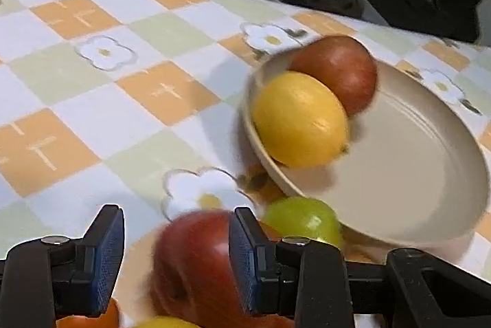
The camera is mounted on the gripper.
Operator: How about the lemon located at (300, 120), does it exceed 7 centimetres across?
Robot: nope
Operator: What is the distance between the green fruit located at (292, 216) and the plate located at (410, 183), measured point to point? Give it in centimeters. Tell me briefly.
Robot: Around 14.4 centimetres.
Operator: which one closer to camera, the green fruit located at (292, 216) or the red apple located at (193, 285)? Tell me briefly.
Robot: Should be the red apple.
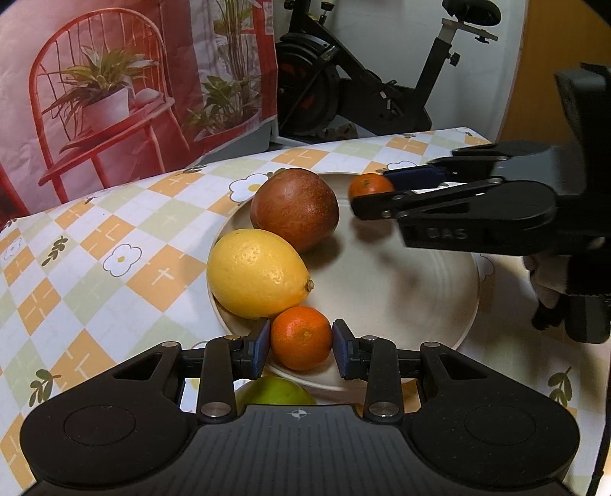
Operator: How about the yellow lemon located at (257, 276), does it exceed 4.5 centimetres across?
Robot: yep
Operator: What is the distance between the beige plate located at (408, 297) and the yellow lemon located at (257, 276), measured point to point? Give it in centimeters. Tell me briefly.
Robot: Around 11.1 centimetres.
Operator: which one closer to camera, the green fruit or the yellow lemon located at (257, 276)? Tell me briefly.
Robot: Should be the green fruit.
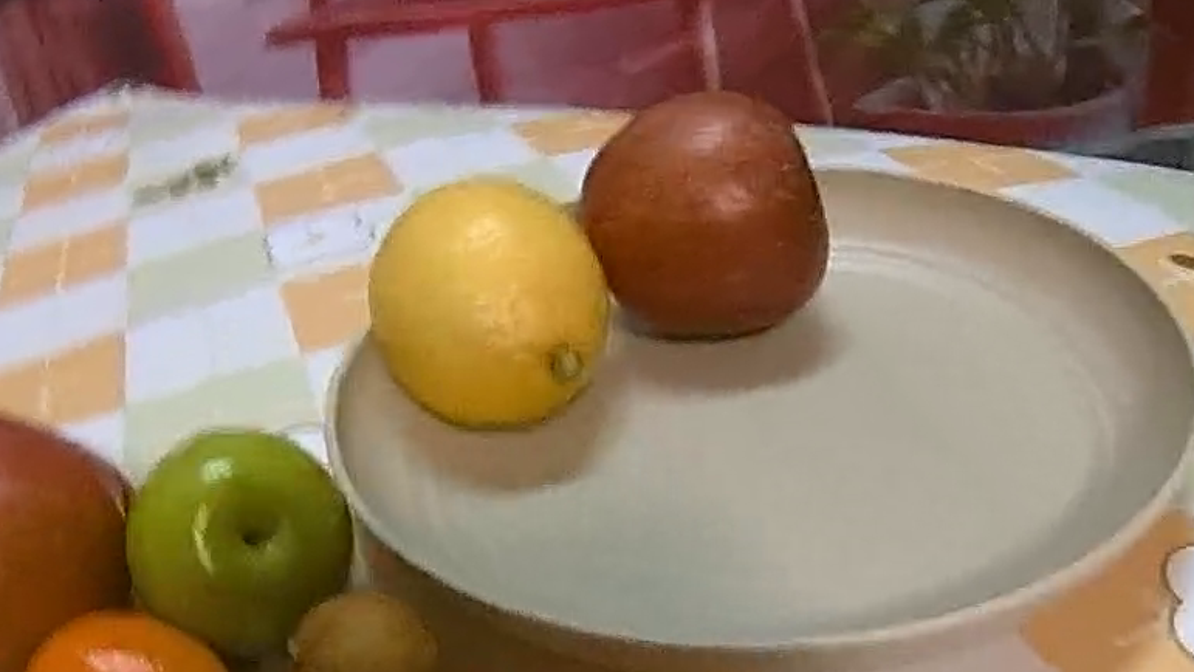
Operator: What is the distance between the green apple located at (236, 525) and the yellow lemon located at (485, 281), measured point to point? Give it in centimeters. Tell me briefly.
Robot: Around 7.9 centimetres.
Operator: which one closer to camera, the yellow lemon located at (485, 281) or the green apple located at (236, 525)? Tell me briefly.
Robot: Should be the green apple.
